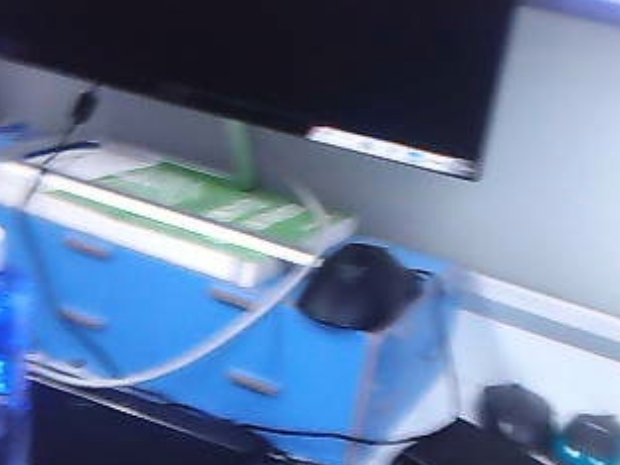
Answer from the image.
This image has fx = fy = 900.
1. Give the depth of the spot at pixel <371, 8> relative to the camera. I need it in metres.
0.676 meters
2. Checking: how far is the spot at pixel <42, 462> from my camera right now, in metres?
0.588 meters
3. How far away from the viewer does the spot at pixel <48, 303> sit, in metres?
0.741 meters
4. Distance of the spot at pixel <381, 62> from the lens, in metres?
0.683 meters
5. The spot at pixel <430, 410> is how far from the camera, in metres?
0.758 meters
